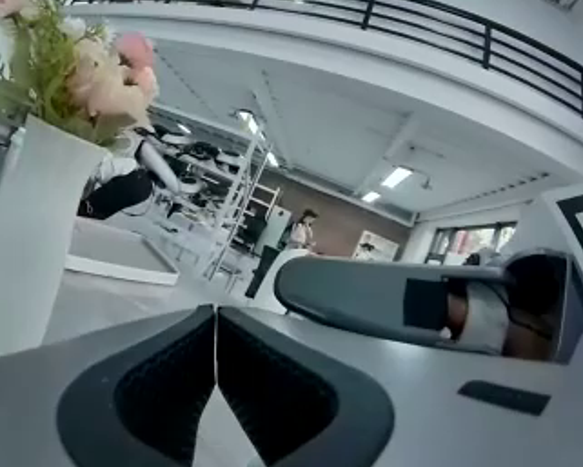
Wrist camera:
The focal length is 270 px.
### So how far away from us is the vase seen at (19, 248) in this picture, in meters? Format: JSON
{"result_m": 0.15}

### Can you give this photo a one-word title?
Workspace

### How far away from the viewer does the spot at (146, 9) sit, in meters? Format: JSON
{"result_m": 2.43}

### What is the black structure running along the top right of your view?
a railing

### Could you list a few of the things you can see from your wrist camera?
flowers, white vase, ceiling lights, a person, windows

